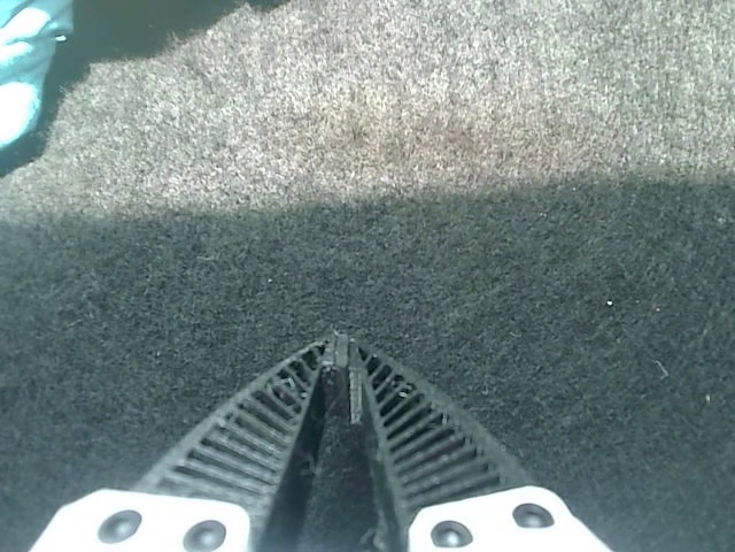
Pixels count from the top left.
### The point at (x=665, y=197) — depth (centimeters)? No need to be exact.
Approx. 14 centimeters.

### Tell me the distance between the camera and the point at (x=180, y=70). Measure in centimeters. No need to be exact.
Approx. 16 centimeters.

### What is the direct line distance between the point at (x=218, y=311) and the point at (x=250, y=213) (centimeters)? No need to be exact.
Approx. 3 centimeters.

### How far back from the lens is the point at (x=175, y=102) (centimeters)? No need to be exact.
Approx. 16 centimeters.

